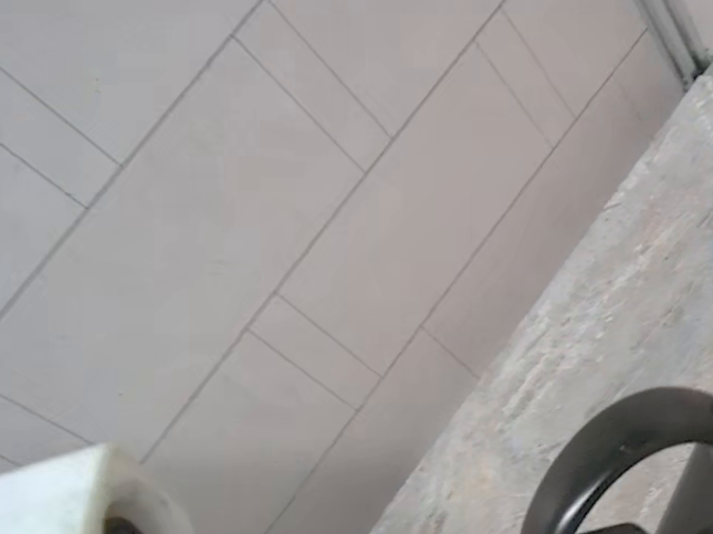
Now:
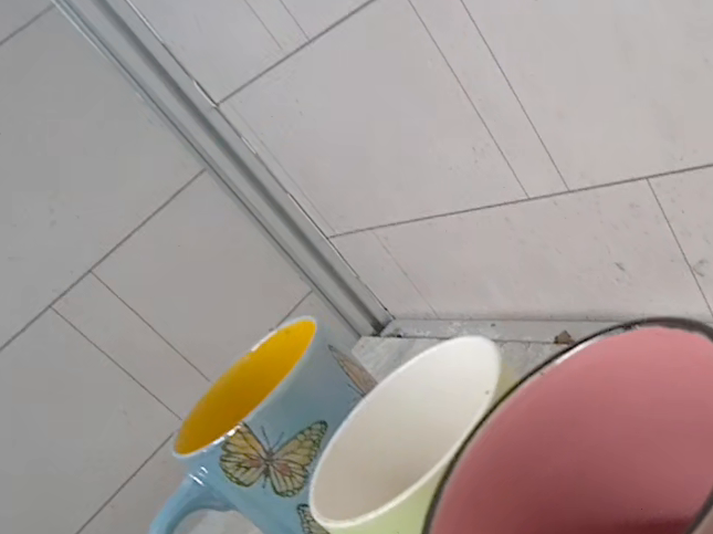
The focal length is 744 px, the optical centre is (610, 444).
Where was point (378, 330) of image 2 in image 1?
[701, 69]
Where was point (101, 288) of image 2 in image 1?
[507, 23]
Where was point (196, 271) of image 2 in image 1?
[569, 9]
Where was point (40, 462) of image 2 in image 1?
[466, 178]
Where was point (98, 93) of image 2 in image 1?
out of view
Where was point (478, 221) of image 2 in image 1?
out of view
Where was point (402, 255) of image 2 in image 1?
out of view
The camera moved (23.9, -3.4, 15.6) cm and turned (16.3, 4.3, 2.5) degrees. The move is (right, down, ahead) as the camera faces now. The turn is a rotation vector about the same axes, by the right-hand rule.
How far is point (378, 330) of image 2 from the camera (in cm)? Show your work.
In image 1: (701, 69)
Lens distortion: small, but non-square pixels can throw off triangulation
Estimated depth: about 71.0 cm
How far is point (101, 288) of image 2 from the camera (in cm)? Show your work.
In image 1: (507, 23)
Lens distortion: small, but non-square pixels can throw off triangulation
Estimated depth: about 58.2 cm
